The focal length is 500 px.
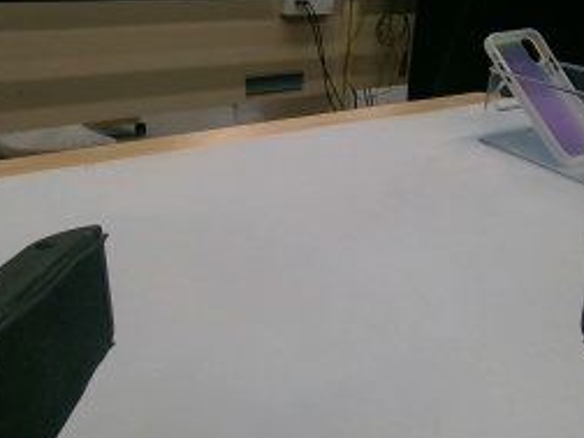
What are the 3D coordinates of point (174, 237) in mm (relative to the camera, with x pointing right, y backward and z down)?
(-75, -323, 12)

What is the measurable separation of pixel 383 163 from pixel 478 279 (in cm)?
17.7

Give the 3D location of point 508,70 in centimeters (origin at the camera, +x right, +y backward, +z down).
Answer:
(20.2, -46.5, -13.8)

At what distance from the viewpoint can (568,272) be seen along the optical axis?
0.303m

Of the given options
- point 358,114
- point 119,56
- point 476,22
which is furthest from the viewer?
point 119,56

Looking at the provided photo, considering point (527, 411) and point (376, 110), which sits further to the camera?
point (376, 110)

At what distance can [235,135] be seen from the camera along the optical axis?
1.822 ft

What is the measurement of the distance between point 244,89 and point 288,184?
1.254 meters

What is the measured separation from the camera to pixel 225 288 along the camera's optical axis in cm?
27.8

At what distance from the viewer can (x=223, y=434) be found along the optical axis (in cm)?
19.6

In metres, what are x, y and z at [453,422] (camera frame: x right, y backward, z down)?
(0.065, -0.204, 0.083)

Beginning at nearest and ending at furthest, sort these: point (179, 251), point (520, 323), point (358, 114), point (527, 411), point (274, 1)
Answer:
point (527, 411), point (520, 323), point (179, 251), point (358, 114), point (274, 1)

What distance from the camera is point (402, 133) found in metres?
0.519

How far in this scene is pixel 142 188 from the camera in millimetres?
384

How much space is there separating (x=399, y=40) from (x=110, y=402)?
70.25 inches

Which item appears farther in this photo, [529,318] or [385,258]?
[385,258]

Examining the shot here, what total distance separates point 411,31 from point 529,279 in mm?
1679

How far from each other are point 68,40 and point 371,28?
0.964m

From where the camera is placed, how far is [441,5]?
135.2 cm

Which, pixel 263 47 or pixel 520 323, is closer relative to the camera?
pixel 520 323

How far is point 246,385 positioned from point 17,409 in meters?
0.161

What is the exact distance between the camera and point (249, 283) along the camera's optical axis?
0.283m

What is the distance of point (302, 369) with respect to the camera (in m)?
0.227
